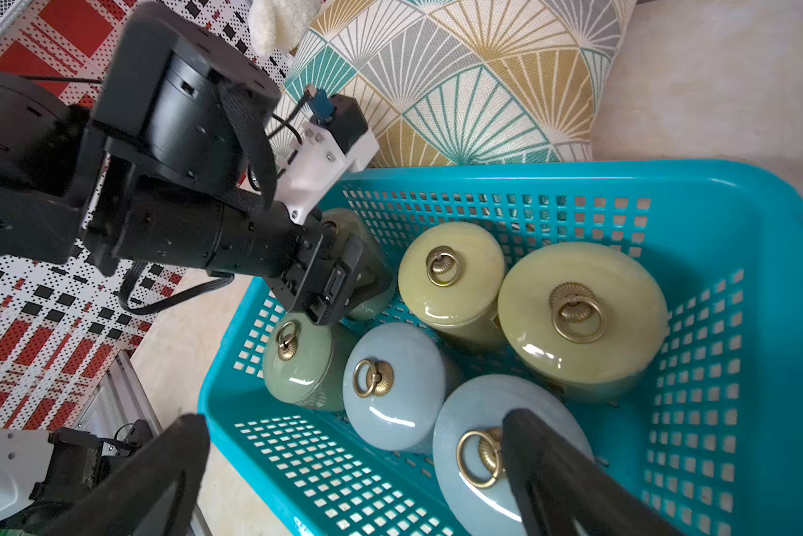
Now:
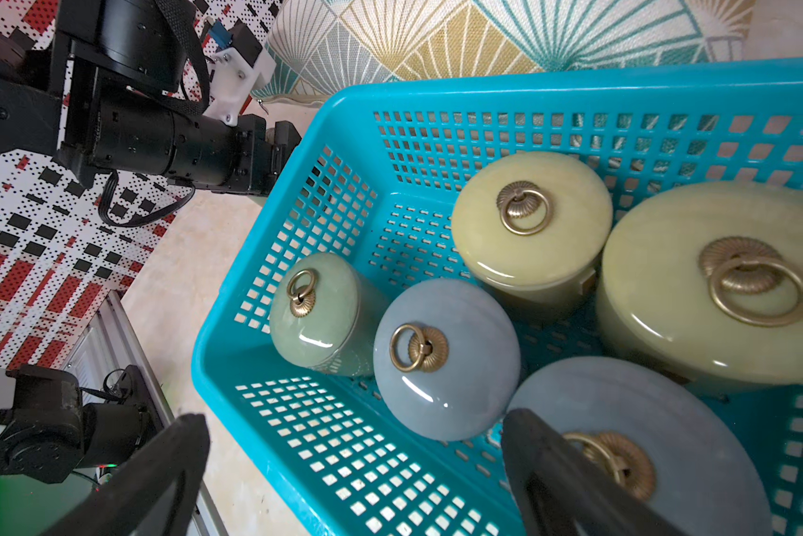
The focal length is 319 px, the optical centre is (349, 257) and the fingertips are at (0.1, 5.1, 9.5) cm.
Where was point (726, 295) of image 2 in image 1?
[563, 323]
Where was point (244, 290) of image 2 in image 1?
[241, 341]
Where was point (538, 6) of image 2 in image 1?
[444, 123]
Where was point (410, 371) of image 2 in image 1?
[367, 396]
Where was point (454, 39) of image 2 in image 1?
[394, 141]
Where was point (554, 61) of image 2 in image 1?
[460, 159]
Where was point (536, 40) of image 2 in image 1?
[447, 144]
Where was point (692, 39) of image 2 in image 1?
[544, 145]
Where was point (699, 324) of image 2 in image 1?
[551, 344]
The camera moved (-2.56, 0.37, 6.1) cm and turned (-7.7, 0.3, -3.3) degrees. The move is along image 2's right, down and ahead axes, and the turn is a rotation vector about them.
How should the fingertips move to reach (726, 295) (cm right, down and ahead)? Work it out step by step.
Match in image 1: (563, 323)
Lens distortion: small
With the camera's turn undone = (563, 323) rotated by (7.7, -0.3, 3.3) degrees = (553, 291)
Disparity in x = 553 - 726 = -173 px
Pixels from centre = 553 - 349 = 204 px
Depth = (focal length * move right - pixels from centre * move ahead) / disparity = (319 * (-2.56) - 204 * 6.1) / (-173) = (-816.64 - 1244.4) / (-173) = -2061.04 / (-173) = 11.9 cm
Right of the camera = (x - centre x) * depth / focal length = (726 - 349) * 11.9 / 319 = 14.1 cm
Down from the camera = (y - centre y) * depth / focal length = (295 - 257) * 11.9 / 319 = 1.4 cm
Offset = (right, down, depth) - fingertips = (14.1, 1.4, 11.9) - (0.1, 5.1, 9.5) = (14.0, -3.7, 2.4) cm
Between the fingers? no
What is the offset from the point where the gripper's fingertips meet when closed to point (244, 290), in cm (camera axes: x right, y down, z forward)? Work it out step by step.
Match in image 1: (241, 341)
Lens distortion: small
With the camera's turn undone = (241, 341) rotated by (7.7, -0.3, 3.3) degrees = (238, 290)
Disparity in x = 238 - 244 = -6 px, too small to triangulate
Depth by eye: about 25.8 cm
Right of the camera: about -8.5 cm
Down from the camera: about 2.5 cm
Offset = (right, down, depth) - fingertips = (-8.5, 2.5, 25.8) - (0.1, 5.1, 9.5) = (-8.6, -2.6, 16.3) cm
Between the fingers? no
